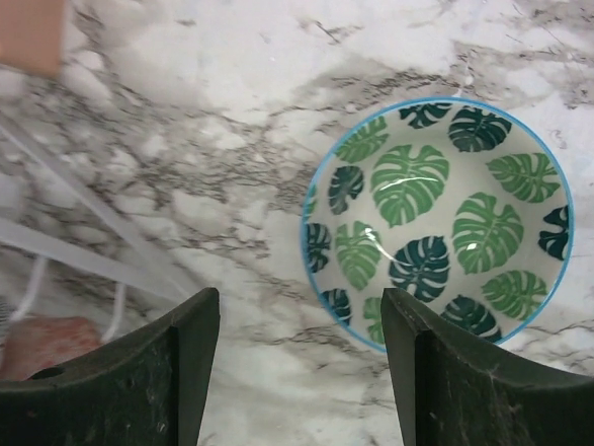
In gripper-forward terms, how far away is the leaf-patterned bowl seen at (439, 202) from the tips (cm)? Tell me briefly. The leaf-patterned bowl: 7.7 centimetres.
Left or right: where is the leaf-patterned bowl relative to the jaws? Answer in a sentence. For the leaf-patterned bowl, it's right.
